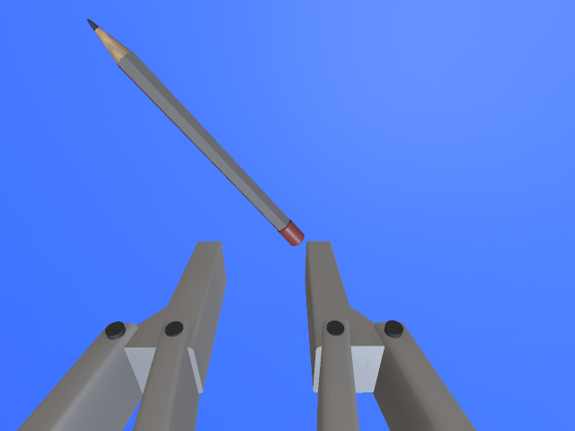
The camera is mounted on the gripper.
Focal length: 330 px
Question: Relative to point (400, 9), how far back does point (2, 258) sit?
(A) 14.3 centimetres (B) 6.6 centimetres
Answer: B

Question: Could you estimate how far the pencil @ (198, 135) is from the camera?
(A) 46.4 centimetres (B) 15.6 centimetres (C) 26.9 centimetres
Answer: B

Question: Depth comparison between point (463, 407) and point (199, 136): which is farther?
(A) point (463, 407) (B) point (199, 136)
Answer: A

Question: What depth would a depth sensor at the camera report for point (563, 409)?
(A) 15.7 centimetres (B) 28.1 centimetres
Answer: B

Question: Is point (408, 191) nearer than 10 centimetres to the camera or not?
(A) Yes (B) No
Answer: B

